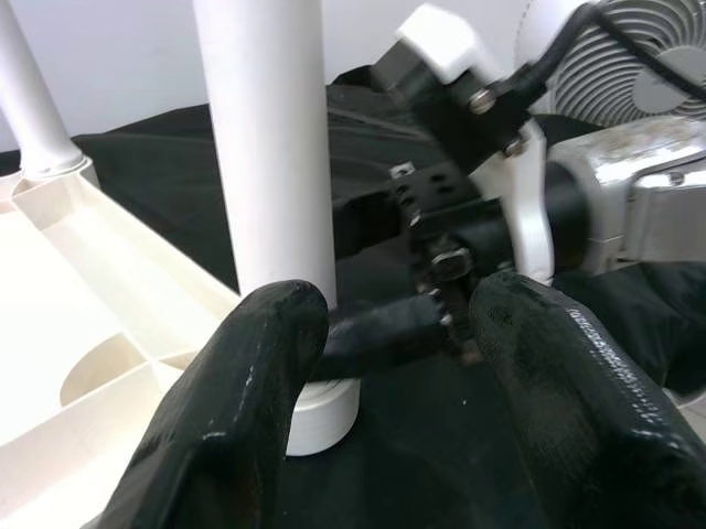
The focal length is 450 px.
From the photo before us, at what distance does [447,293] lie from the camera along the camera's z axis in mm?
170

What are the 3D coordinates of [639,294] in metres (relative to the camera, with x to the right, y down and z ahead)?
(0.179, 0.019, 0.283)

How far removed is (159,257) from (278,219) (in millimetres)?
153

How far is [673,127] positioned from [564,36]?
0.079m

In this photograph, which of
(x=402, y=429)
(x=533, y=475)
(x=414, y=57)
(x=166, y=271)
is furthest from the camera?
(x=166, y=271)

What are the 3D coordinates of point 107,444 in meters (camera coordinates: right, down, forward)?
(-0.098, 0.071, 0.176)

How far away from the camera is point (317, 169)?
15.6cm

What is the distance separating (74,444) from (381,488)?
118 millimetres

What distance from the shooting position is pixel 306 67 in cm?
13.9

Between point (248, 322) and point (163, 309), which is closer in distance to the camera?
point (248, 322)

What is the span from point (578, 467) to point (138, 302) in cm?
24.1

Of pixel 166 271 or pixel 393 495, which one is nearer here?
pixel 393 495

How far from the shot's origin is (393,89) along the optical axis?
144 mm

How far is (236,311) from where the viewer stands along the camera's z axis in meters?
0.080

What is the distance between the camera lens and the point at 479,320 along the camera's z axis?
3.83 inches

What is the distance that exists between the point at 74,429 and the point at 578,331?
0.179 meters

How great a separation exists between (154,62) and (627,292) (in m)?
0.585

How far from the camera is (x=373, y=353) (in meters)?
0.165

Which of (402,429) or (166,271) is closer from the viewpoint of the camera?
(402,429)

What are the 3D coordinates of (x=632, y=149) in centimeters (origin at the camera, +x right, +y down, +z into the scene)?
(11.0, -4.6, 17.9)

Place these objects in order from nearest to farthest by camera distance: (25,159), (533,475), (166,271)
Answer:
1. (533,475)
2. (166,271)
3. (25,159)

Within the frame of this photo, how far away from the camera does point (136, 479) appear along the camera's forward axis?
2.25 inches

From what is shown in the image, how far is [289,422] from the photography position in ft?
0.253
